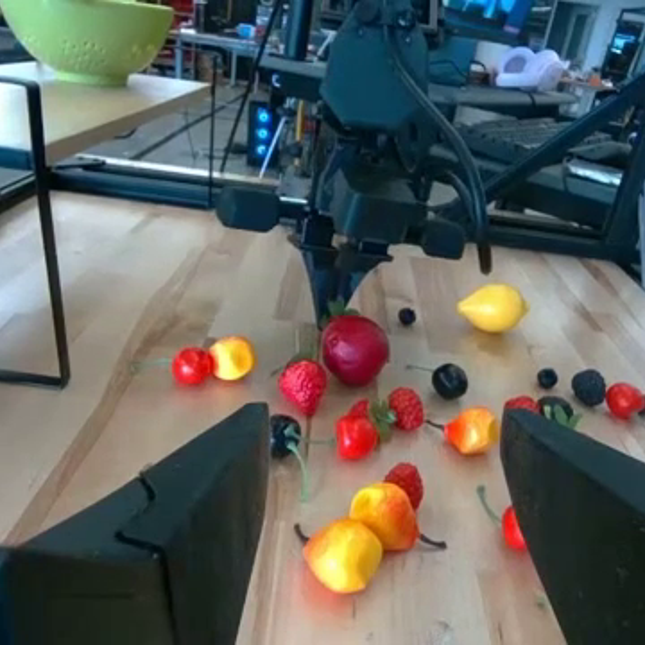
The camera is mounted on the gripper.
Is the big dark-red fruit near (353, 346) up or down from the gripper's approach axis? down
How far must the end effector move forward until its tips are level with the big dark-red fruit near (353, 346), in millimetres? 290 millimetres
